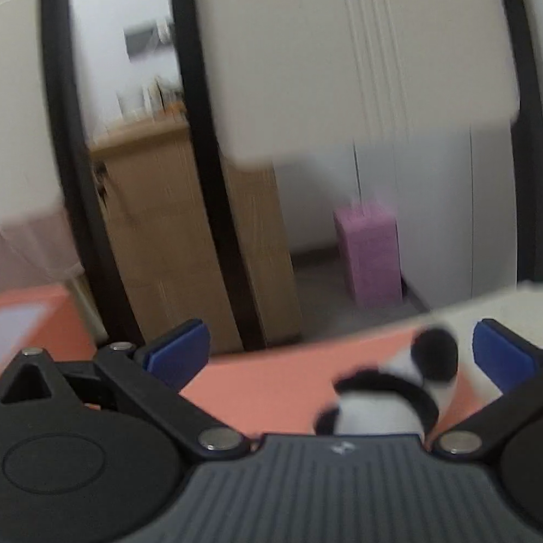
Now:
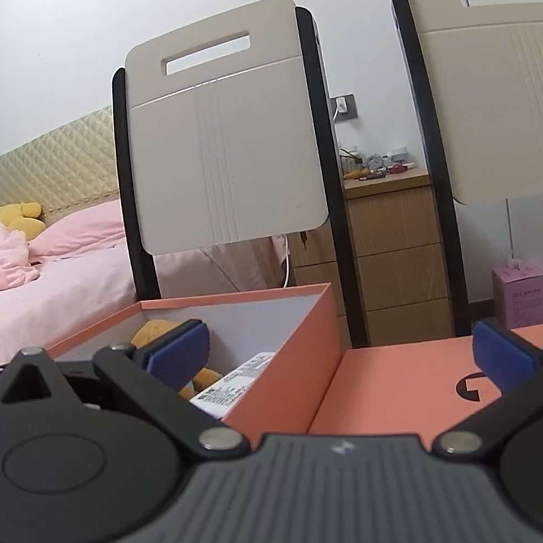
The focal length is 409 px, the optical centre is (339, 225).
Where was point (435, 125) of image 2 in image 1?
[198, 56]
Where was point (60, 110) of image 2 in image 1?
out of view
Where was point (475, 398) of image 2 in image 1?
hidden
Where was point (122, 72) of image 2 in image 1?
out of view
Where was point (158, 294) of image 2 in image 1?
out of view
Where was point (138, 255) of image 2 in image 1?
out of view
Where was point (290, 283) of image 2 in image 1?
hidden
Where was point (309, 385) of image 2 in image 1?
hidden
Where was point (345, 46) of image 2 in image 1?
out of view
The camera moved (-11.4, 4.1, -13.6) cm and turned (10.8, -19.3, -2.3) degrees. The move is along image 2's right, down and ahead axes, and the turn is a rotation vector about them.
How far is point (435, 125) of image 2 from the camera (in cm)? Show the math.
Match in image 1: (198, 56)
Lens distortion: too large to triangulate
Depth ≈ 46.0 cm
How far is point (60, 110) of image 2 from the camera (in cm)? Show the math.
Match in image 1: out of view, so can't triangulate
Depth ≈ 138.8 cm
